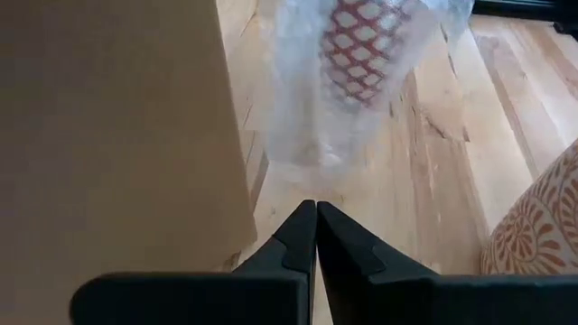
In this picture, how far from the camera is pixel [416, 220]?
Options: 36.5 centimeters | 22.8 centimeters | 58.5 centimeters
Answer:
22.8 centimeters
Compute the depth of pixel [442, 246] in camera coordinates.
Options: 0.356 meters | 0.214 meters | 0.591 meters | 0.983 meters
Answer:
0.214 meters
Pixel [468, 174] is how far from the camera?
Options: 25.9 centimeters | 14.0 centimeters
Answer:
25.9 centimeters
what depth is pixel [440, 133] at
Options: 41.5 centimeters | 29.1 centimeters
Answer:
29.1 centimeters
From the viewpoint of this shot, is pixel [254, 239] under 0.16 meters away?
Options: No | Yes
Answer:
No
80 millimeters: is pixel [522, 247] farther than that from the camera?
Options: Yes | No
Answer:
Yes
